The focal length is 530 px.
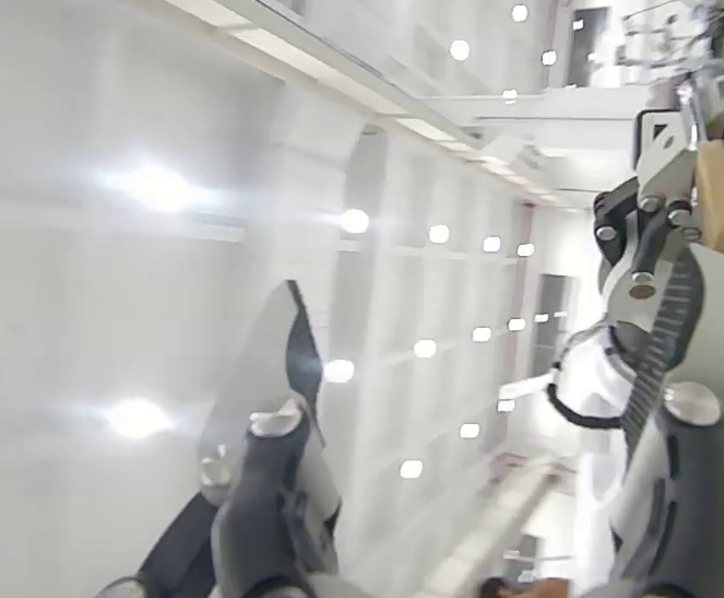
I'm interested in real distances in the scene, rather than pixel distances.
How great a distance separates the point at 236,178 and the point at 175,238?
0.608 m

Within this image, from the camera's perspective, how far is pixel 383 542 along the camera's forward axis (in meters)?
5.189

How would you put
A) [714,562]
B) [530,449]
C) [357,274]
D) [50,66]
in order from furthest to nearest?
1. [530,449]
2. [357,274]
3. [50,66]
4. [714,562]

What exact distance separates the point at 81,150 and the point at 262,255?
1.297 meters

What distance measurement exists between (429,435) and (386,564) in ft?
4.295

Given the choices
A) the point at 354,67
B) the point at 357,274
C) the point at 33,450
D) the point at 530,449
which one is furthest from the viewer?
the point at 530,449

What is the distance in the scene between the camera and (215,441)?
0.096 m

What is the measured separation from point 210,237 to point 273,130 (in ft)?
2.896

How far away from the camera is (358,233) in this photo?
4.609m

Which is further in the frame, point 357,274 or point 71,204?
point 357,274

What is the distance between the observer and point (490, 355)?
6395mm

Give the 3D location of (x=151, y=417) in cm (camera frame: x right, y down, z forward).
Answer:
(-134.5, 76.6, 365.8)

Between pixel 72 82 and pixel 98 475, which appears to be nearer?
pixel 72 82

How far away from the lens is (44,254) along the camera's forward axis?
3054 millimetres

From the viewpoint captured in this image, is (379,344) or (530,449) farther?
(530,449)

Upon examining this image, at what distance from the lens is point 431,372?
18.587ft

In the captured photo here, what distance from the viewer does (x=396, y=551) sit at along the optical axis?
17.252ft

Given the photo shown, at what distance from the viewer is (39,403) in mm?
3181

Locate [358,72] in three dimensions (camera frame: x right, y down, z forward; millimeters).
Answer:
(-5, -1575, 3619)

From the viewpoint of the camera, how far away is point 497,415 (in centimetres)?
648.7

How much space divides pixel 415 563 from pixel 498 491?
1.410 m

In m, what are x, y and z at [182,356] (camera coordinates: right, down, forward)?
(-1.175, 0.386, 3.752)

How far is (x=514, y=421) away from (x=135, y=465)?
4434 millimetres
